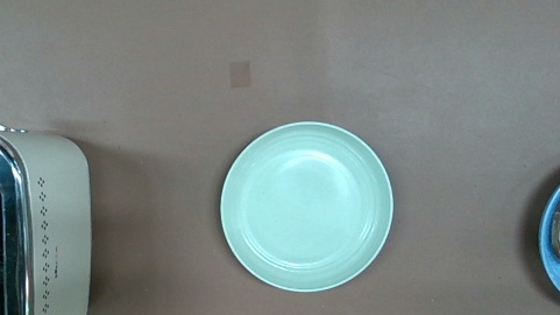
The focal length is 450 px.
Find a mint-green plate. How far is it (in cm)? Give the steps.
Pixel: (306, 207)
Opposite edges: (245, 268), (367, 146)
Size in the image = √((367 − 245)² + (268 − 146)²) = 173 px
True size ≈ 20.1 cm
Distance from the camera = focal length × true size ÷ size in the image = 450 × 20.1 ÷ 173 = 52.3 cm
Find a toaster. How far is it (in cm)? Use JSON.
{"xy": [51, 237], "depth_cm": 42.8}
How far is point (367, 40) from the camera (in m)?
0.524
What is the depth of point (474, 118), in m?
0.529
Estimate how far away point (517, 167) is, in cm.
53.3
